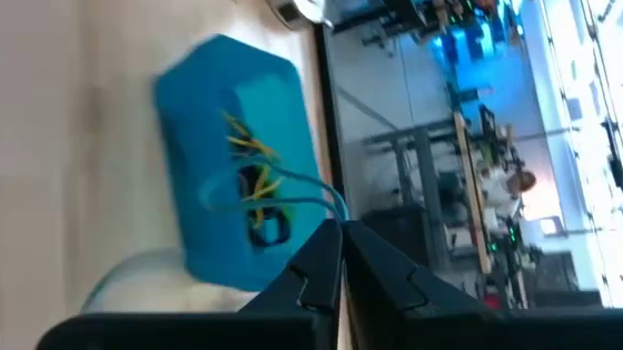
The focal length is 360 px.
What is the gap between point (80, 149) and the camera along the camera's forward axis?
22.2cm

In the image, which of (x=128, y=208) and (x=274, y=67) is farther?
(x=274, y=67)

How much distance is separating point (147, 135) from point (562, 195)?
439.9 cm

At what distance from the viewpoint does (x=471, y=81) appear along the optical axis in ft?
13.772

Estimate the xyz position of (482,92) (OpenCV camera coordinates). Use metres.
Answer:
(1.967, -0.948, 4.144)

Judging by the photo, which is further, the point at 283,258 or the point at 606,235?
the point at 606,235

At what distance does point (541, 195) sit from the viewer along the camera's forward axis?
3.766m

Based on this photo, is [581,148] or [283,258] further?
[581,148]

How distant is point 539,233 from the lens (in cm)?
367.9

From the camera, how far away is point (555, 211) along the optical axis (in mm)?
3705

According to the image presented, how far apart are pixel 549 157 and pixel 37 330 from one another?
4459 millimetres

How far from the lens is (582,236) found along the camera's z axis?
362.0 centimetres

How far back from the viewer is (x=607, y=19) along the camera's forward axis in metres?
3.738

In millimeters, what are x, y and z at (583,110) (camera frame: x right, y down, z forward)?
(2865, -679, 3753)

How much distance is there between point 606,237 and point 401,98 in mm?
2656

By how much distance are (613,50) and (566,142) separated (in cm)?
108.4

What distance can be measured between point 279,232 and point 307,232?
0.027m

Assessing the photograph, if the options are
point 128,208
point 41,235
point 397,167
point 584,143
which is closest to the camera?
point 41,235

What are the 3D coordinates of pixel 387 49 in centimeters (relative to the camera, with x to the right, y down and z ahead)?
(94.7, -156.3, 450.3)

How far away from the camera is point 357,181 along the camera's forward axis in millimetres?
2973

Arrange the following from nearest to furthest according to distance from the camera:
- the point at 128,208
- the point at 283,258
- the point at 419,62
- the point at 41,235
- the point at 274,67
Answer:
the point at 41,235 < the point at 128,208 < the point at 283,258 < the point at 274,67 < the point at 419,62

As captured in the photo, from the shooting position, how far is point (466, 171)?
111.52 inches

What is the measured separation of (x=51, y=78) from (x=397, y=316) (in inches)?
9.48
